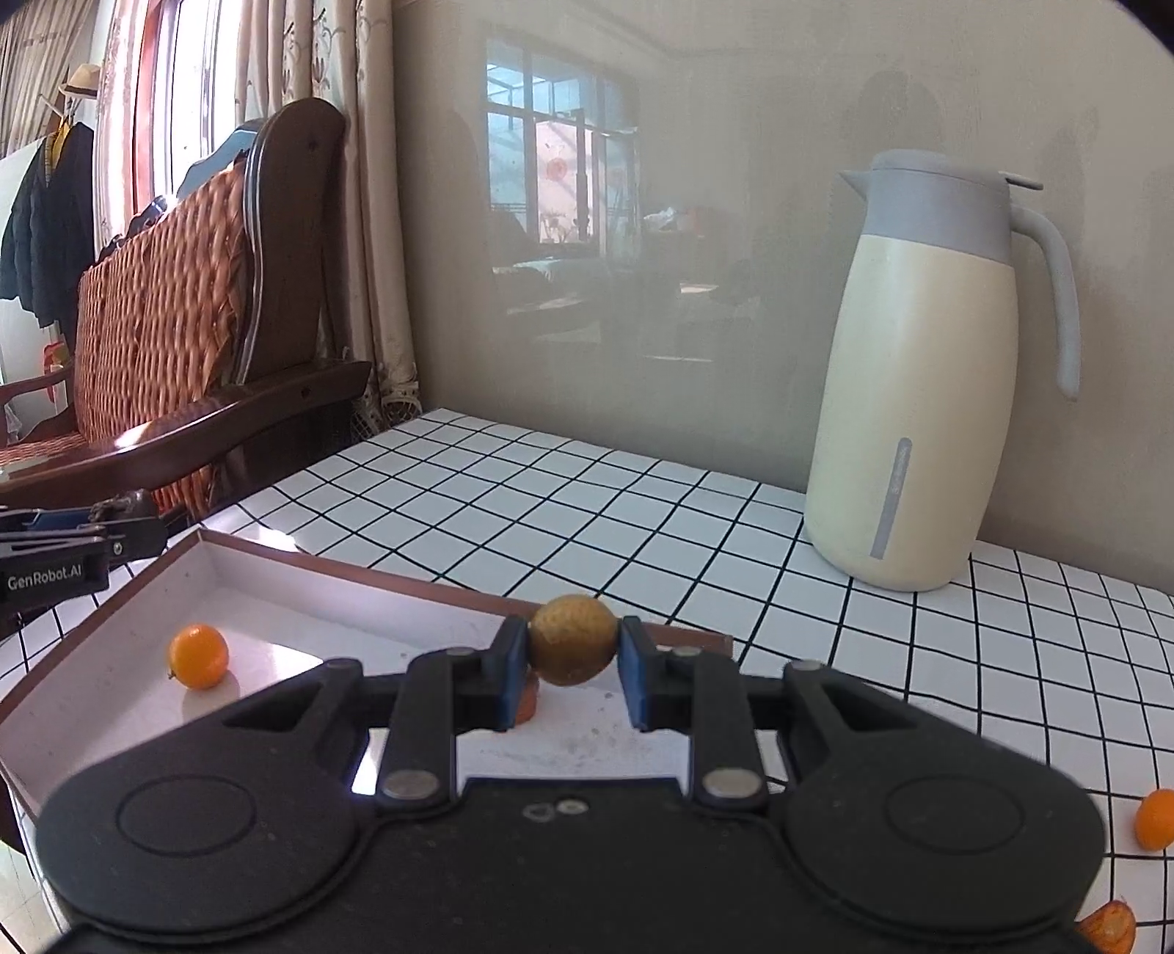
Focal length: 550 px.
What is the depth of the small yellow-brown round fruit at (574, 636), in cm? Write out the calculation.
Real size ≈ 2.3 cm
Edge pixels: (574, 594), (574, 685)
Size in the image = 685 − 594 = 91 px
Depth = focal length × real size ÷ size in the image = 550 × 2.3 ÷ 91 = 13.9 cm
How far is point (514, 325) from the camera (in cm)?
55.7
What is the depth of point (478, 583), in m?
0.33
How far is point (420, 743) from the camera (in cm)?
6.6
